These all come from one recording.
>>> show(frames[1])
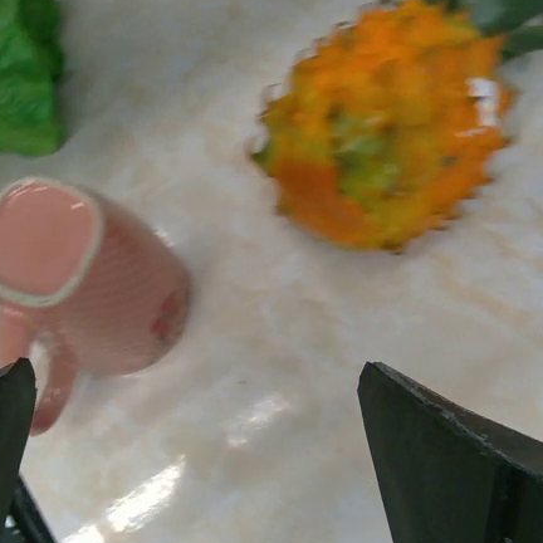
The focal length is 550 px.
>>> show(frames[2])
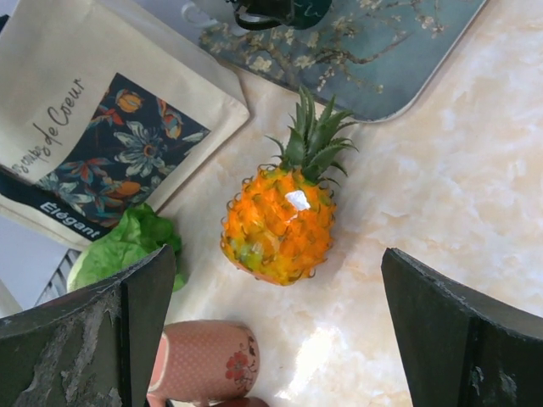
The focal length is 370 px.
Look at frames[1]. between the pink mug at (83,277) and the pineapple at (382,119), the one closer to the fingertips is the pink mug.
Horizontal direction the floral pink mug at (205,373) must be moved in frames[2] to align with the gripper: right.
